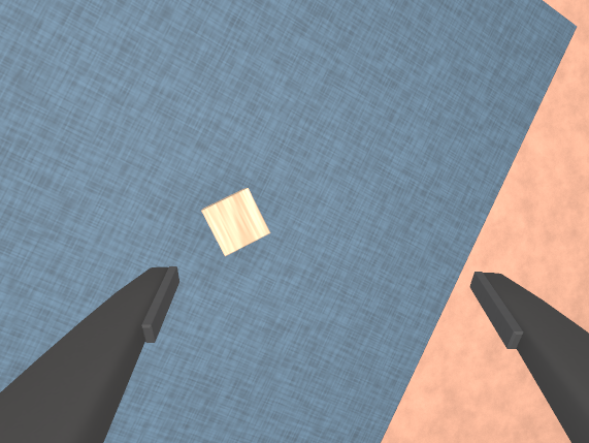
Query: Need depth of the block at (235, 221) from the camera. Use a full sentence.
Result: The block at (235, 221) appears at a camera distance of 10.8in.
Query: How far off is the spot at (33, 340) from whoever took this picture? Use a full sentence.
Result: The spot at (33, 340) has a depth from the camera of 11.3in.
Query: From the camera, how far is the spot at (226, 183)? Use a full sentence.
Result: From where the picture was taken, the spot at (226, 183) is about 12.1in away.
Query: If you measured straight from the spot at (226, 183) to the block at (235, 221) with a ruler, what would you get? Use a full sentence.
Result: The distance from the spot at (226, 183) to the block at (235, 221) is 1.9in.
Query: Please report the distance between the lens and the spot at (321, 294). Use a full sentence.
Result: Looking through the camera, the spot at (321, 294) is about 13.1in away.
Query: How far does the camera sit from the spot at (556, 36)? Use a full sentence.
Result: The spot at (556, 36) is at a depth of 14.3in.
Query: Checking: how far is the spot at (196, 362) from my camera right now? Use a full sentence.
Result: Seen from the camera, the spot at (196, 362) lies at a depth of 12.4in.
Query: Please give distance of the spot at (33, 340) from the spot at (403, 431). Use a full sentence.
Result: The spot at (403, 431) lies at a distance from the spot at (33, 340) of about 42.8in.
